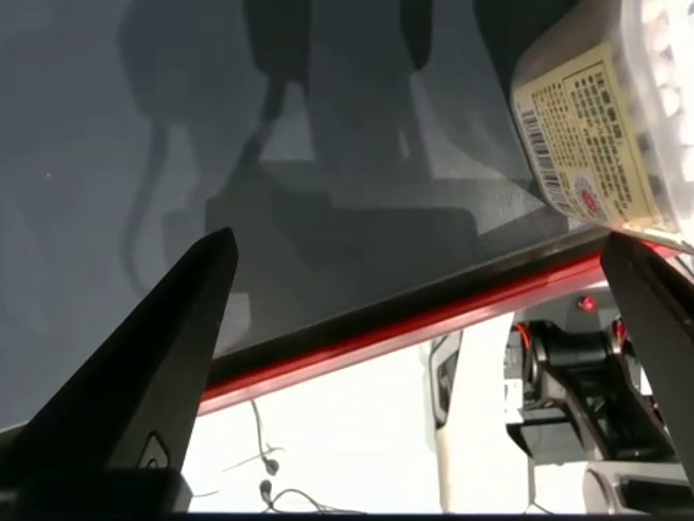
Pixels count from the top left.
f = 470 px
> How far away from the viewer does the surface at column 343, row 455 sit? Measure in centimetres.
About 108.2 centimetres.
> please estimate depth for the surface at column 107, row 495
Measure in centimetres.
About 6.6 centimetres.
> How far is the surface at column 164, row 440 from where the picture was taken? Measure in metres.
About 0.091 metres.
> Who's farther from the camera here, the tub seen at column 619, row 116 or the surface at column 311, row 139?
The surface at column 311, row 139.
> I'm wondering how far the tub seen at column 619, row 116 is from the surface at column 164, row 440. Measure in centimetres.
About 10.0 centimetres.
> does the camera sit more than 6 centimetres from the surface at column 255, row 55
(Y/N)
Y.
